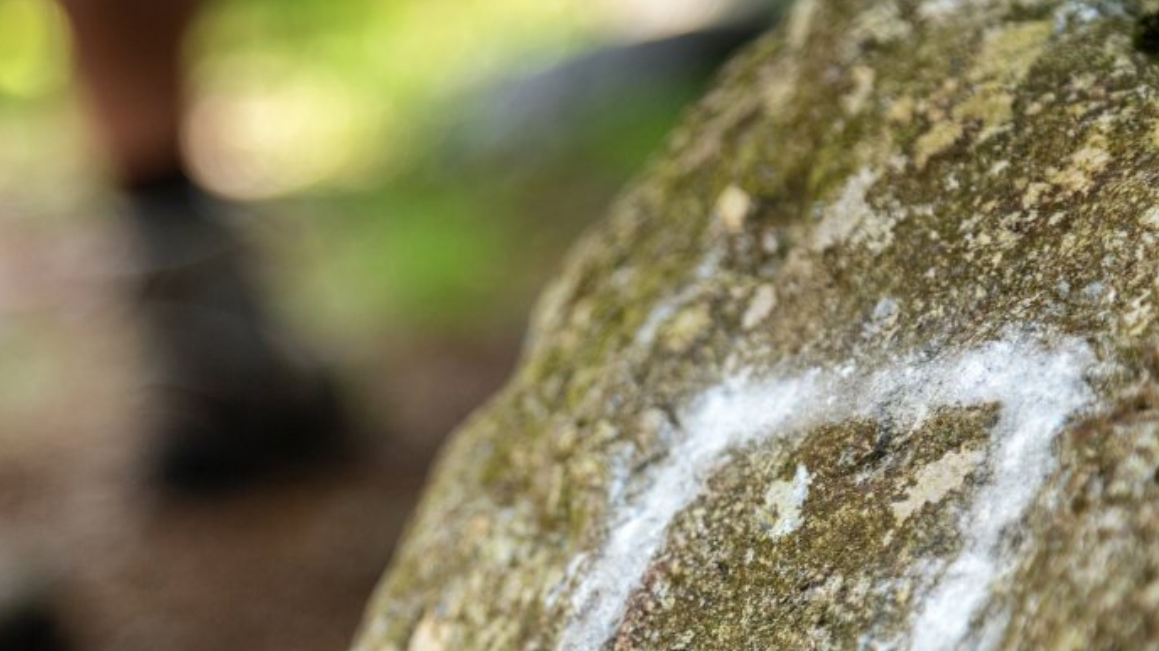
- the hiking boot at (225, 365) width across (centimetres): 9.8
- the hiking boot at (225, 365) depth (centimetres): 145.7
